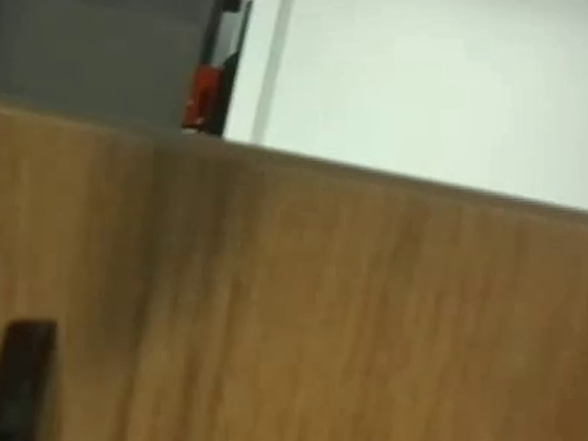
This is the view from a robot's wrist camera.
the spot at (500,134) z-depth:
1.563m
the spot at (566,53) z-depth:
1.571m
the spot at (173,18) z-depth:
4.365m
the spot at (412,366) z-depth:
0.180m
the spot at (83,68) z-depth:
4.287m
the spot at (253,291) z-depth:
0.180m
